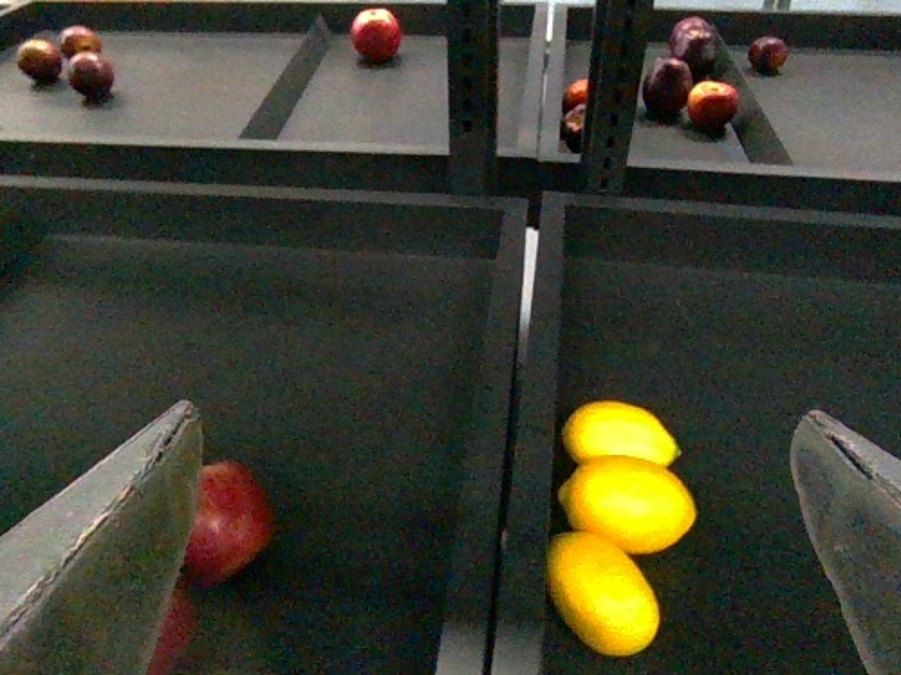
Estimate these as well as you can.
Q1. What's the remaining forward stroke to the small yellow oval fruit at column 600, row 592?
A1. In the gripper's forward direction, the gap from the tips to the small yellow oval fruit at column 600, row 592 measures 0.211 m.

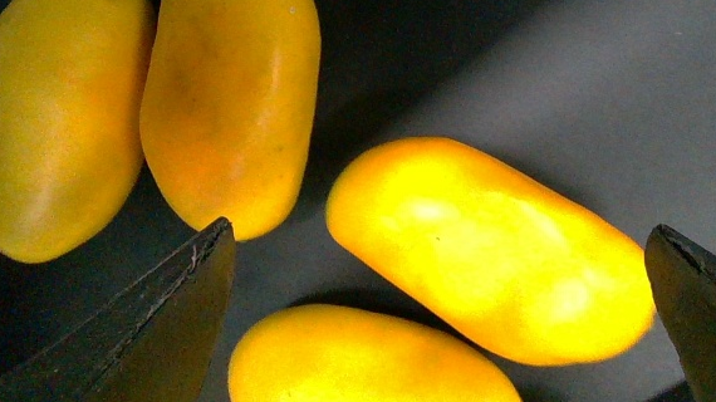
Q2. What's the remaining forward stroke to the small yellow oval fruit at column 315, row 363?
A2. In the gripper's forward direction, the gap from the tips to the small yellow oval fruit at column 315, row 363 measures 0.033 m.

